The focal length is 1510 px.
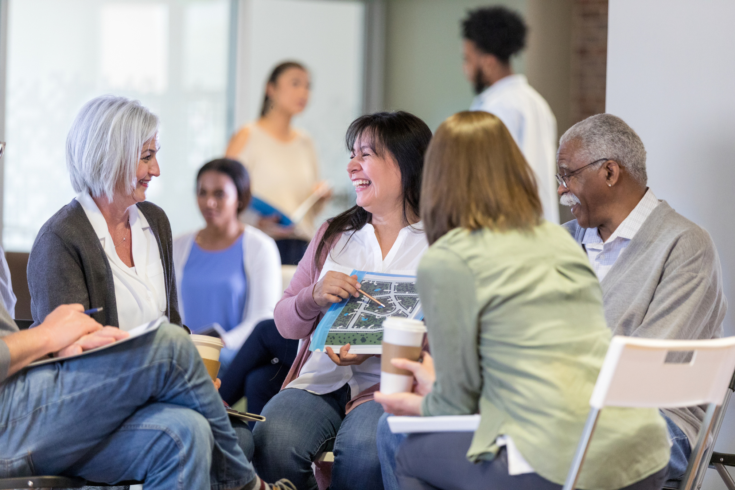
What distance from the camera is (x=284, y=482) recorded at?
13.0 ft

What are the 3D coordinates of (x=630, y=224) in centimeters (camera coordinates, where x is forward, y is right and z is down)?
(450, 79, -6)

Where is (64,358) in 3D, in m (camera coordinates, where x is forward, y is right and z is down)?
(3.27, -0.66, 0.25)

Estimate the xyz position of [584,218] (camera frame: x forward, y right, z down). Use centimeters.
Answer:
(468, 67, -8)

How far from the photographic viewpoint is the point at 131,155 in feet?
13.5

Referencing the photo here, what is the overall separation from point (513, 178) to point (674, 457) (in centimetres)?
105

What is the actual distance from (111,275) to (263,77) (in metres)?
9.38

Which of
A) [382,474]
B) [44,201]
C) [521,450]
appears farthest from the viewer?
[44,201]

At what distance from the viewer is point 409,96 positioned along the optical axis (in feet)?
45.2

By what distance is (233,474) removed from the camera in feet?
11.8

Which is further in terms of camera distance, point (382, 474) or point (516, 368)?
point (382, 474)

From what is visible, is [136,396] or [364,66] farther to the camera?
[364,66]

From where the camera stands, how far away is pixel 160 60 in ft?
41.8

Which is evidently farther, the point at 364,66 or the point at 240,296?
the point at 364,66

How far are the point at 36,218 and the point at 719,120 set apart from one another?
25.8 feet

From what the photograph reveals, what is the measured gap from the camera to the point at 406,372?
319 centimetres

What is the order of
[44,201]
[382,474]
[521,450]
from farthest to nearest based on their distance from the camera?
1. [44,201]
2. [382,474]
3. [521,450]

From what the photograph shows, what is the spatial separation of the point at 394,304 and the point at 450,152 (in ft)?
3.51

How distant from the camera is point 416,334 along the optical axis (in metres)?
3.16

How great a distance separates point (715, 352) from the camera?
9.77 feet

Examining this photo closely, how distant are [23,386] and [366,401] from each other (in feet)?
4.18

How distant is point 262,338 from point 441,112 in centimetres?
825

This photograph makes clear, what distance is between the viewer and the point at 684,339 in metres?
4.02
